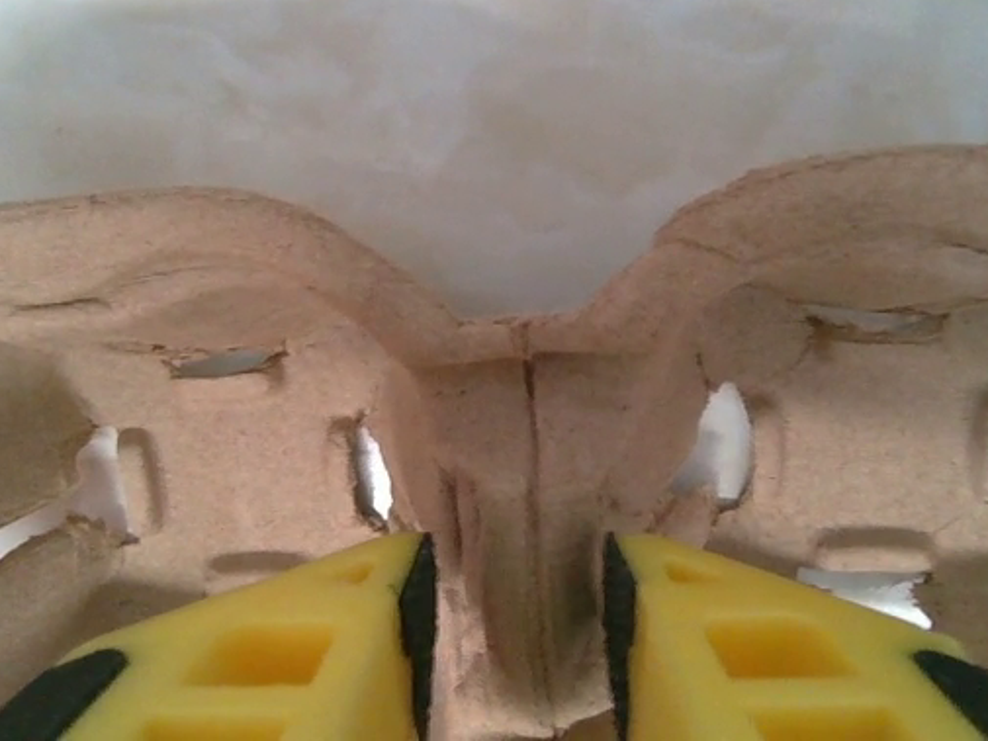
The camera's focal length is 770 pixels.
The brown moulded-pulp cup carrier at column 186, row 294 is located 53 mm from the end effector's fingertips.
